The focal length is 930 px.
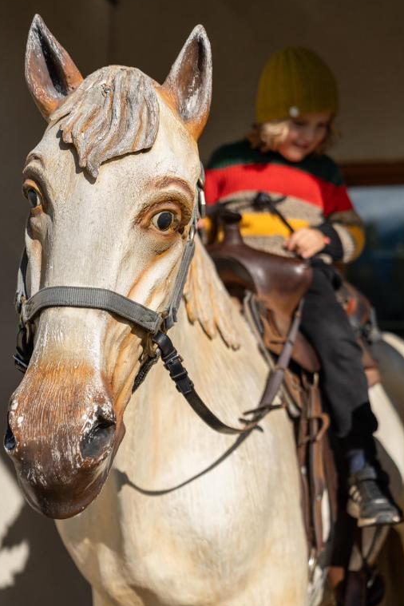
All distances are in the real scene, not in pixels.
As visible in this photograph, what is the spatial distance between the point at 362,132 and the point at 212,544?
3269 millimetres

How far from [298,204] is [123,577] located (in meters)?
1.40

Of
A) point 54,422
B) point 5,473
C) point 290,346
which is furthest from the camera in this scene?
point 5,473

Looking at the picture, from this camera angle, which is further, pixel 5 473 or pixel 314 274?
pixel 5 473

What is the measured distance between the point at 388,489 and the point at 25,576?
1.93m

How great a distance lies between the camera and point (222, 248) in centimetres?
279

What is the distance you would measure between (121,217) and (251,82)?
141 inches

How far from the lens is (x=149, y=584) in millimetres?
2200

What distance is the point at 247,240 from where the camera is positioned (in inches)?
119

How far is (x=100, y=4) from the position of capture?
5034 millimetres

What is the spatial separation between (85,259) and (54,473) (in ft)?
1.28

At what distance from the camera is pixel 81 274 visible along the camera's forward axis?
67.0 inches

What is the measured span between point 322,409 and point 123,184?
126cm

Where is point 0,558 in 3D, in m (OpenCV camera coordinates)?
(-0.84, 1.06, 3.88)

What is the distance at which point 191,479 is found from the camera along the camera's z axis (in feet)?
7.24

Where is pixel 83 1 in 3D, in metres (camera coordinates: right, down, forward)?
(-0.62, -1.57, 4.82)

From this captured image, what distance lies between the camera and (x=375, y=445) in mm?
2755

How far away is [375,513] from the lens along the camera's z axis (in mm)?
2590

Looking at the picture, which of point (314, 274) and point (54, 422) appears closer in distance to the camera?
point (54, 422)

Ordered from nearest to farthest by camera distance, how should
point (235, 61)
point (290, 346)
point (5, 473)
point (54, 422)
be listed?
point (54, 422) → point (290, 346) → point (5, 473) → point (235, 61)

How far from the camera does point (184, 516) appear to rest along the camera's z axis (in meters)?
2.19

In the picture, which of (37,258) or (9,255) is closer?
(37,258)

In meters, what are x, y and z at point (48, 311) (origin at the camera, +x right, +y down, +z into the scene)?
(-0.28, 0.02, 1.71)
